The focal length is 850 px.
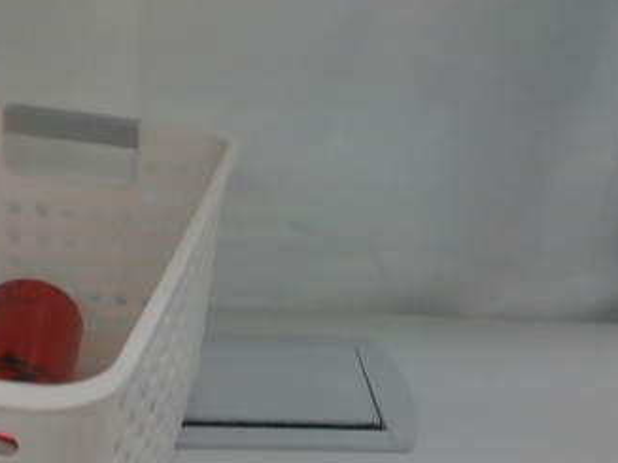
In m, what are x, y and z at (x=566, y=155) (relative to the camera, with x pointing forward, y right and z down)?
(0.563, 0.166, -0.049)

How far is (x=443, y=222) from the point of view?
1.888 feet

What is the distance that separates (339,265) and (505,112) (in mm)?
145

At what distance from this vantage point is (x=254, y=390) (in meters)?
0.469

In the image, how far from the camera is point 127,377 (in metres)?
0.232

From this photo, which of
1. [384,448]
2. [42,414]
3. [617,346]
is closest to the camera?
[42,414]

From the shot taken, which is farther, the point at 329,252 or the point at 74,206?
the point at 329,252

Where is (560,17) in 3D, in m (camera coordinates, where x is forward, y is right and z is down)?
(0.516, 0.148, -0.126)

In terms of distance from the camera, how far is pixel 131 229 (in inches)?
18.22

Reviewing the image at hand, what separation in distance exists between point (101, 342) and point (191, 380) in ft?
0.244

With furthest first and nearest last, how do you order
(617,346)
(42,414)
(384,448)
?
(617,346), (384,448), (42,414)

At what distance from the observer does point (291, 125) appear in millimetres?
525

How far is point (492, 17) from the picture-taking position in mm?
511

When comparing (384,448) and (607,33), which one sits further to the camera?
(607,33)

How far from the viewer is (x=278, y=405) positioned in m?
0.458

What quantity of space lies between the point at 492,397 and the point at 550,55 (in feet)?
0.686

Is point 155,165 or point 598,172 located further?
point 598,172

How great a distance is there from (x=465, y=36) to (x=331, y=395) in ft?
0.738

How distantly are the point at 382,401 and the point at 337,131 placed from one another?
169 millimetres

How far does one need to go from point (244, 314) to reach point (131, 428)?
29.1cm

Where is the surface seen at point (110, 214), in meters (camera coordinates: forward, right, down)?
(0.458, -0.106, -0.009)

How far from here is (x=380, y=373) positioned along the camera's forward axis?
493mm

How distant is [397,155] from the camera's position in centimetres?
54.6
